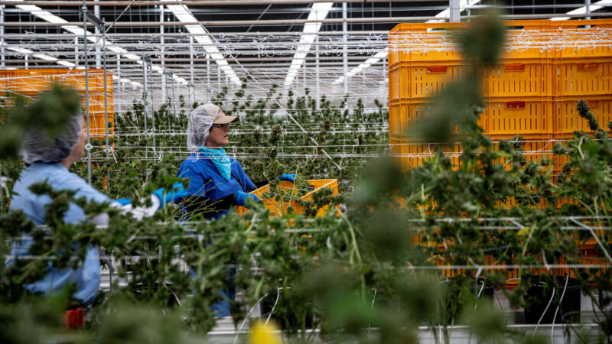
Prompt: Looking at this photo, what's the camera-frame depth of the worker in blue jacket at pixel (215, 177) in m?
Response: 4.10 meters

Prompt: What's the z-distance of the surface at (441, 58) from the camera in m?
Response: 4.40 meters

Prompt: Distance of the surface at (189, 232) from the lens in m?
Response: 2.57 meters

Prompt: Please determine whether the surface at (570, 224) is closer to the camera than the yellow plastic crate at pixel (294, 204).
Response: Yes

